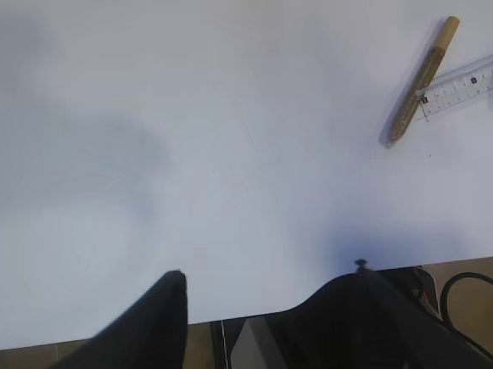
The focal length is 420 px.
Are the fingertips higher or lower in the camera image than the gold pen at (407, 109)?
lower
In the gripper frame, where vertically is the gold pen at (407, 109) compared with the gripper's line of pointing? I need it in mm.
up by 6
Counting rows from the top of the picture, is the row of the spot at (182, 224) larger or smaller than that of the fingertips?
smaller
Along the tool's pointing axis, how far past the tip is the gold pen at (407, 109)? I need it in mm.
267
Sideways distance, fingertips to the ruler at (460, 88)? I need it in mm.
right by 177
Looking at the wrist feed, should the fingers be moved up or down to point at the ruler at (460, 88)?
up
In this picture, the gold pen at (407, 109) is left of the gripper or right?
right
